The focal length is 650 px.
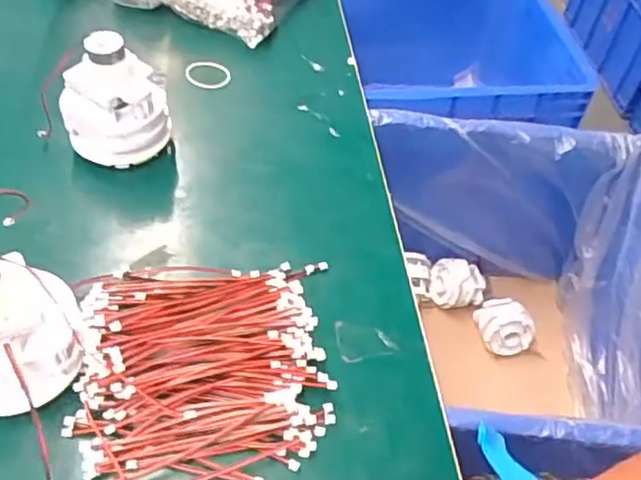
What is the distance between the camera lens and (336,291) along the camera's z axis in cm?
40.0

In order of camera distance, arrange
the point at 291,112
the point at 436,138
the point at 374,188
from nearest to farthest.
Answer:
the point at 374,188, the point at 291,112, the point at 436,138

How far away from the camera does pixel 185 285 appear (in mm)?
369

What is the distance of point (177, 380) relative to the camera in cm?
33.9

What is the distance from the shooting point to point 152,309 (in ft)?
1.149

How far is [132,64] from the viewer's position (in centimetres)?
42.6

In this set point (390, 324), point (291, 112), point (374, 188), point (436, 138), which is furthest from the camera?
point (436, 138)

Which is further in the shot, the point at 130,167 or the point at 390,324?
the point at 130,167

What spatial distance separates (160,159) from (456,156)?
46.1 centimetres

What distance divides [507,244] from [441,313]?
0.138 metres

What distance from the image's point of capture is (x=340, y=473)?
326 millimetres

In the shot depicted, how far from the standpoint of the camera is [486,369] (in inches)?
35.98

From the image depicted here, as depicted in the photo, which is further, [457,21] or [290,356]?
[457,21]

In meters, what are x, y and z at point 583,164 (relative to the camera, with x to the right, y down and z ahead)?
(0.329, -0.095, 0.816)

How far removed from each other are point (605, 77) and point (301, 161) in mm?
1681

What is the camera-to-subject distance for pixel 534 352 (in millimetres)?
908

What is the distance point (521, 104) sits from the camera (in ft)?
2.905

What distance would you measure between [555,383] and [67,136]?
2.340ft

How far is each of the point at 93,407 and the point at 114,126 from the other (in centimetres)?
19.5

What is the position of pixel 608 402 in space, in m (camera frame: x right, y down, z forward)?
(0.354, 0.201, 0.804)

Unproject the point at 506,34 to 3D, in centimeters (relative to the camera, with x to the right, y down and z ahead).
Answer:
(38.3, -42.2, 133.9)

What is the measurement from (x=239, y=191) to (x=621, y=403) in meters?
0.577
